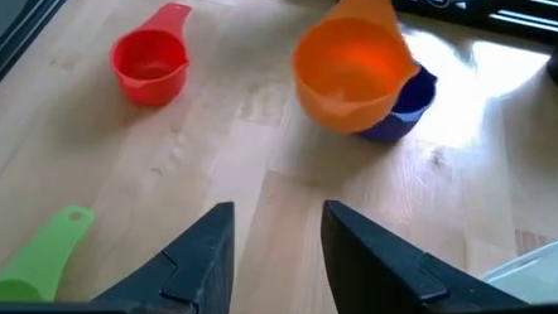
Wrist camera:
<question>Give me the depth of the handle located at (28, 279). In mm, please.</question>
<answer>The handle located at (28, 279) sits about 292 mm away.</answer>
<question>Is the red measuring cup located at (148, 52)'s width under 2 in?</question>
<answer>no</answer>
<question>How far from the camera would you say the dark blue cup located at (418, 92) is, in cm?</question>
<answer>Estimated at 39.1 cm.</answer>
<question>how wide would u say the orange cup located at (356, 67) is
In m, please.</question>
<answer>Close to 0.093 m.</answer>
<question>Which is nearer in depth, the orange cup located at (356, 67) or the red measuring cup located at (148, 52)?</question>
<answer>Closer: the orange cup</answer>
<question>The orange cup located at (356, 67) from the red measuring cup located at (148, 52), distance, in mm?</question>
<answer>Estimated: 235 mm.</answer>
